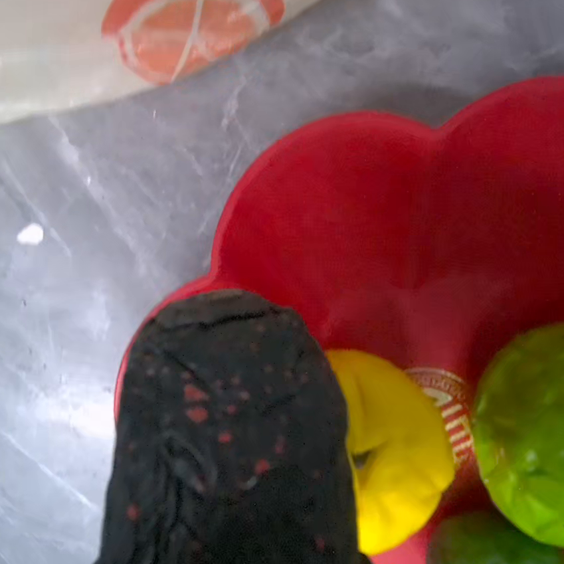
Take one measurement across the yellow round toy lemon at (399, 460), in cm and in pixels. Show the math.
Physical size ≈ 5.5 cm
Edge pixels: (382, 359), (412, 535)
Size in pixels = √((412 - 382)² + (535 - 359)²) = 179 px
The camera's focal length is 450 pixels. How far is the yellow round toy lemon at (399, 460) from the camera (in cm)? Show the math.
Depth = focal length × physical size / size in pixels = 450 × 5.5 / 179 = 13.8 cm
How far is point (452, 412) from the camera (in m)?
0.200
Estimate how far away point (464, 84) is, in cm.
18.7
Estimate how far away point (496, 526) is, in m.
0.171
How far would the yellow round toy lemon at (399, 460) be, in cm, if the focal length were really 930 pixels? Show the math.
Depth = focal length × physical size / size in pixels = 930 × 5.5 / 179 = 28.6 cm
